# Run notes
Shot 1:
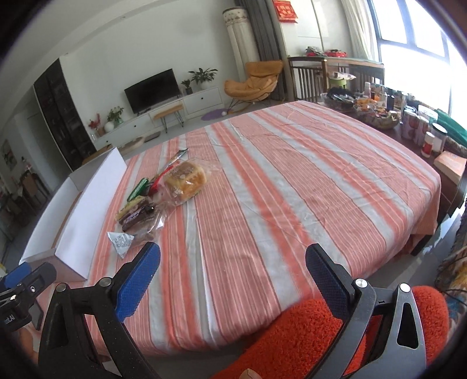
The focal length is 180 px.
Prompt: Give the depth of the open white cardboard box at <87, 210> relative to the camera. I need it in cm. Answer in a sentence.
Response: It's 34.5cm away.

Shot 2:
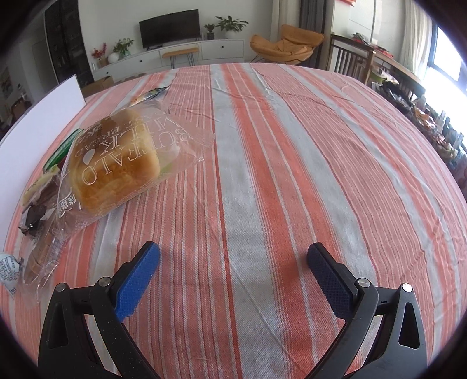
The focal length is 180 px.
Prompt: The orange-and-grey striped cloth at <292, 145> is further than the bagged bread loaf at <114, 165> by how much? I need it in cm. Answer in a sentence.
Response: It's 8.3cm deeper.

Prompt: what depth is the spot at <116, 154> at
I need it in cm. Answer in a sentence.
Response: Its depth is about 9.2cm.

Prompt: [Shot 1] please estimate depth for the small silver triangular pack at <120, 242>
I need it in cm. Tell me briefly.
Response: 28.0cm.

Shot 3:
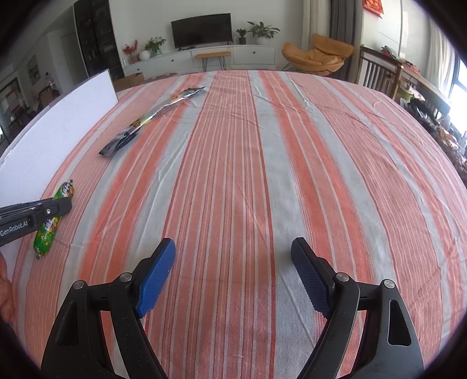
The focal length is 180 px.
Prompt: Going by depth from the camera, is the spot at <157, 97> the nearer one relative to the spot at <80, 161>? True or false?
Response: false

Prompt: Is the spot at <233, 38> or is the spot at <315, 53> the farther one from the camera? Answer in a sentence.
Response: The spot at <233, 38>, it's more distant.

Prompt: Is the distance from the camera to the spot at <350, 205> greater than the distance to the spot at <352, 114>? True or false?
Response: false

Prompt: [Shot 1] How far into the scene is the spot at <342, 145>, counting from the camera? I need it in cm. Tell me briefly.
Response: Depth: 39.8cm.

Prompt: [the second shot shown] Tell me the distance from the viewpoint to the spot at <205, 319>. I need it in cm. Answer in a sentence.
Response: It's about 8.6cm away.

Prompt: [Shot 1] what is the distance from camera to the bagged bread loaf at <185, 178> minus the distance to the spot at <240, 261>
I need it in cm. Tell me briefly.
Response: Around 9.7cm deeper.

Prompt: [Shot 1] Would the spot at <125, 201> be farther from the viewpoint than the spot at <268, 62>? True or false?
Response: false

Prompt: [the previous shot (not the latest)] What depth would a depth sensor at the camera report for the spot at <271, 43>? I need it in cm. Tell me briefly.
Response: Looks like 147.8cm.

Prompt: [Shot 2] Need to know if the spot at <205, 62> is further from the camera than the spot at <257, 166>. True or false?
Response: true

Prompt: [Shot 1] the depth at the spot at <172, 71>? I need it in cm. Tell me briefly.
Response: Around 225.2cm.

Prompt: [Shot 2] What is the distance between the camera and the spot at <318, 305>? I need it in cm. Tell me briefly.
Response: Roughly 8.7cm.

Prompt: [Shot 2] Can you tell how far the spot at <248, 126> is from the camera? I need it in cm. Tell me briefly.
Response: 19.6cm.

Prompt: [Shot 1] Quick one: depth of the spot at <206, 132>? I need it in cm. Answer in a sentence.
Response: It's about 65.7cm away.

